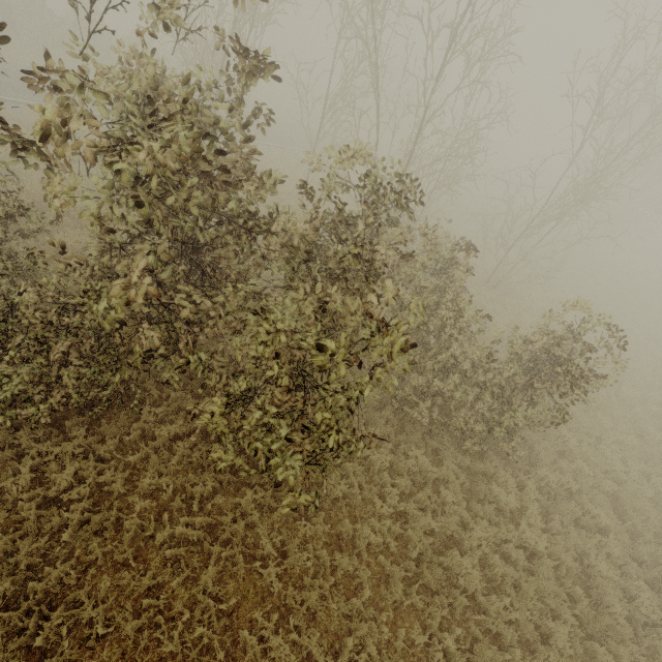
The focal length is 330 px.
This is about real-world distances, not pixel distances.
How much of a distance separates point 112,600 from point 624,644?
10312mm

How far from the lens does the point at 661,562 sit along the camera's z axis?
8.56 metres

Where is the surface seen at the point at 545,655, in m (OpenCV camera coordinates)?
(4.28, 6.46, 6.59)

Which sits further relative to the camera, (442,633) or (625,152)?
(625,152)

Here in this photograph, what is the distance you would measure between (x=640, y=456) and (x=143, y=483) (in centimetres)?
1563

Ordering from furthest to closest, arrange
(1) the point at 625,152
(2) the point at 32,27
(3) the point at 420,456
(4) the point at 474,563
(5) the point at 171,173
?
(2) the point at 32,27 > (1) the point at 625,152 > (3) the point at 420,456 > (4) the point at 474,563 > (5) the point at 171,173

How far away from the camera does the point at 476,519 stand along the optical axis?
8047mm

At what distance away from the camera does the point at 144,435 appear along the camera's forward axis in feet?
24.8

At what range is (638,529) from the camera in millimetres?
9562

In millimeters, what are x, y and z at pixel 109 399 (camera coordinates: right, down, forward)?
(-4747, 1472, 7082)

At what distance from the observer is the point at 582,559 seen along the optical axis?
28.0 ft

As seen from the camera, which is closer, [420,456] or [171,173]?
[171,173]

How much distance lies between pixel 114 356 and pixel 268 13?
1419 centimetres

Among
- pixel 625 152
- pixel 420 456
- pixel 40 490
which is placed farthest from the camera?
pixel 625 152

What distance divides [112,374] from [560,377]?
948 cm

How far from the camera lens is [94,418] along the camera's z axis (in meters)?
6.77

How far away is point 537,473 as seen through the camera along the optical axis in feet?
32.6

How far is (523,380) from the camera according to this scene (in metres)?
7.90

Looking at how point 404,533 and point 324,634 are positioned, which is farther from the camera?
point 404,533

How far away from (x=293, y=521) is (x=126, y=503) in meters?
3.37

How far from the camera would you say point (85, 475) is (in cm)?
636

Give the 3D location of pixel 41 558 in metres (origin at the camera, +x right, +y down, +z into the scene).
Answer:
(-4.93, 3.87, 5.65)
